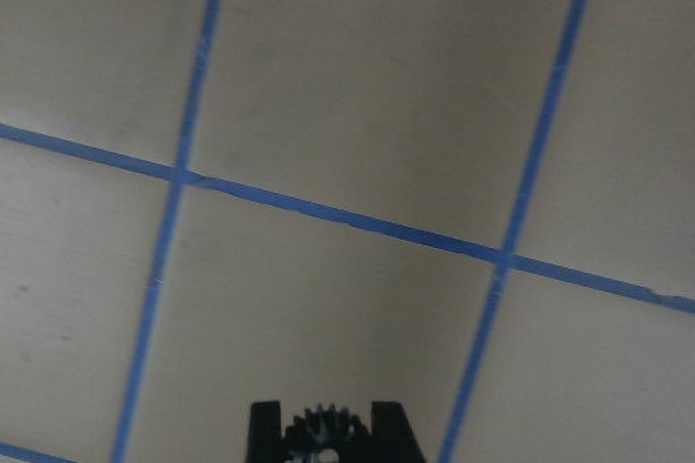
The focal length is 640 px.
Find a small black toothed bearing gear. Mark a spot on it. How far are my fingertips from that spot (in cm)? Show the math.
Where the fingertips would meet: at (325, 443), depth ≈ 16.0 cm
Small black toothed bearing gear: at (326, 440), depth ≈ 14.0 cm
Forward = object depth - fingertip depth = 14.0 - 16.0 = -2.0 cm
Right of the fingertips ≈ -0.1 cm
Down from the fingertips ≈ -0.8 cm
Straight-line distance = sqrt(forward^2 + right^2 + down^2) = sqrt((-2.0)^2 + (-0.1)^2 + (-0.8)^2) = 2.2 cm
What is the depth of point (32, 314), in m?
0.478
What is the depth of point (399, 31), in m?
0.437
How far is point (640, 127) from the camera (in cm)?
43.9
